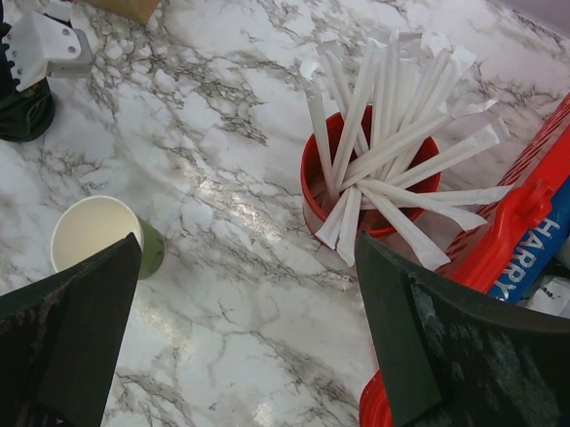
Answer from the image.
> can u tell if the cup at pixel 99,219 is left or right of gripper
left
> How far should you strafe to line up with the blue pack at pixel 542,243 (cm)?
right by 18.2
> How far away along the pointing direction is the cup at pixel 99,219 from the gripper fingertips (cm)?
14.2
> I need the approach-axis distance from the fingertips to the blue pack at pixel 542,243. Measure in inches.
1.9
